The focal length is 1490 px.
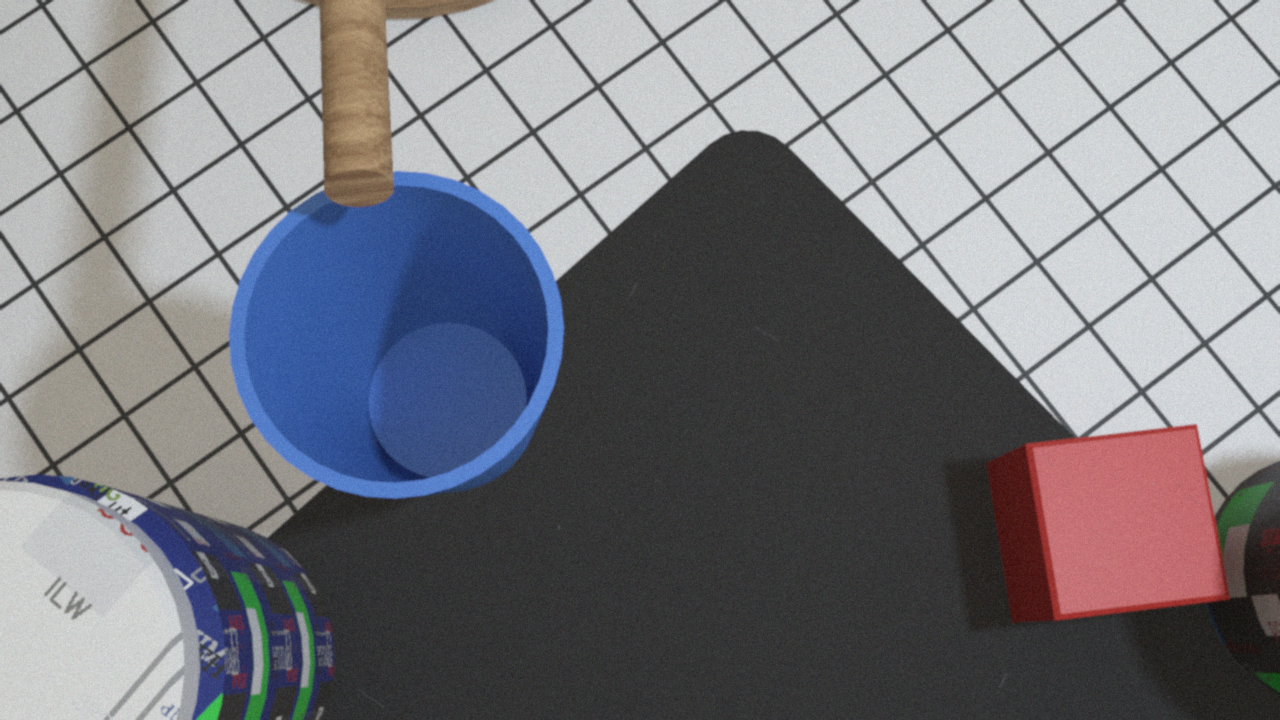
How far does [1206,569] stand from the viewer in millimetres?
396

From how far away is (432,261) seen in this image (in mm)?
339

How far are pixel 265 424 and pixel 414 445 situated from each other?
88 mm

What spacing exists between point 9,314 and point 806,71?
0.842ft

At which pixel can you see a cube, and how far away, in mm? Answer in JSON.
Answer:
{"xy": [1106, 525], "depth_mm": 398}

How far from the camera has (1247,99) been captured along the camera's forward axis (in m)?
0.47

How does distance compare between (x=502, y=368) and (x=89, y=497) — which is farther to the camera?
(x=502, y=368)

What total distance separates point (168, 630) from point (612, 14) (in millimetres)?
257

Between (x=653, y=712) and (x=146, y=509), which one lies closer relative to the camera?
(x=146, y=509)

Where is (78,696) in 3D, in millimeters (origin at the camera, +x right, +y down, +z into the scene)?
(-109, 66, 291)

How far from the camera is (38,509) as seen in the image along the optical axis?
0.30 m

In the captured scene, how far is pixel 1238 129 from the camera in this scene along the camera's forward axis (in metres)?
0.47

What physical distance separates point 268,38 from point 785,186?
0.17m

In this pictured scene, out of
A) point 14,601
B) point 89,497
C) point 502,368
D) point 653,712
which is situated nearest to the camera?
point 14,601

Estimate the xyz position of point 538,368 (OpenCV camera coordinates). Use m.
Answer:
(-0.022, 0.002, 0.324)

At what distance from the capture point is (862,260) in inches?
18.09

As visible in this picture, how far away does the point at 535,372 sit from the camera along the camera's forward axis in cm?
33.8

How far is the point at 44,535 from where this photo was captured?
297 mm
